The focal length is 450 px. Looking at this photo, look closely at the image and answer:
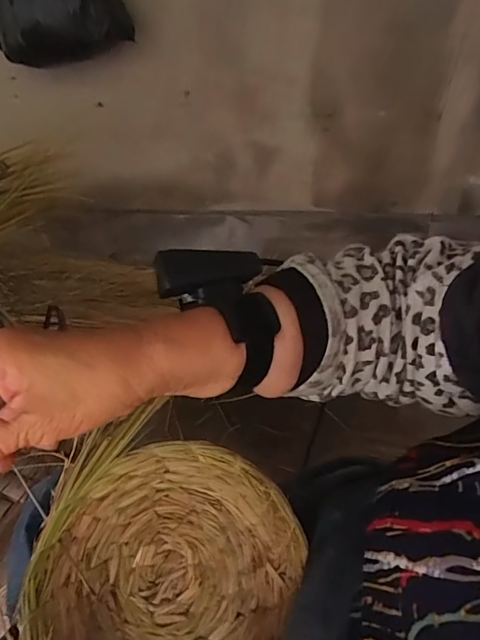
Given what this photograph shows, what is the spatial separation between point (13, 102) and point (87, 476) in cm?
100.3

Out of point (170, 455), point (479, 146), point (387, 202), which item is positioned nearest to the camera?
point (170, 455)

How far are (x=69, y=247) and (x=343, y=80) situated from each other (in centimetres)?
76.8

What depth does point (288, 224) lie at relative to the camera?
3.678 feet

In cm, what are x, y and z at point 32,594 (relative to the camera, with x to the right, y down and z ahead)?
(-12.4, 16.4, 25.2)

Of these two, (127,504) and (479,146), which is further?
(479,146)

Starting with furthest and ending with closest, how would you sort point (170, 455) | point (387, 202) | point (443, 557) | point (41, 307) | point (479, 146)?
point (41, 307) > point (387, 202) > point (479, 146) > point (170, 455) > point (443, 557)

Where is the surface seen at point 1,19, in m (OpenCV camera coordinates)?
(-0.425, -0.531, 0.791)

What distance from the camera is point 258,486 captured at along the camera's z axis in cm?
31.9

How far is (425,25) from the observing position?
0.801 meters

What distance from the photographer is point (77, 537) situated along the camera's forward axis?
0.291 meters

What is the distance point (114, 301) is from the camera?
1.170 m

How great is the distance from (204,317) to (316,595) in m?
0.181

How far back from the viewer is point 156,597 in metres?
0.307

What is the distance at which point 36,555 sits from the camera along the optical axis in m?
0.263

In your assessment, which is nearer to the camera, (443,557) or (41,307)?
(443,557)

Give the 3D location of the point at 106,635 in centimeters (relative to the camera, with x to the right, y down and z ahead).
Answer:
(-9.0, 21.1, 28.5)

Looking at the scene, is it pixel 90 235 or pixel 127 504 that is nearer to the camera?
pixel 127 504

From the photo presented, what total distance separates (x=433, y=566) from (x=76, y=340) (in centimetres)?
20.8

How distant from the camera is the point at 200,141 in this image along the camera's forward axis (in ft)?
3.356

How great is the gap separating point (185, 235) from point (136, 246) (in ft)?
0.469

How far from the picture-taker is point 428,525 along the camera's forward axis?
9.22 inches

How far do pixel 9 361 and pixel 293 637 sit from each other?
222mm
